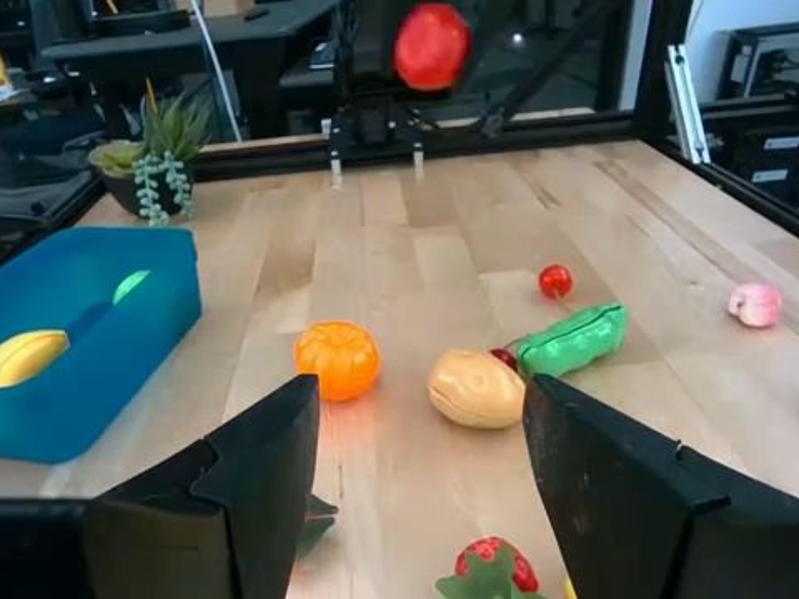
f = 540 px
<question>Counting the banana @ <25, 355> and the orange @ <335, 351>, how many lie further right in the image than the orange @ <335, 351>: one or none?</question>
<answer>none</answer>
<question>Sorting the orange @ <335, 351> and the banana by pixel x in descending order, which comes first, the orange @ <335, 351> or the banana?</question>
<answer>the orange</answer>
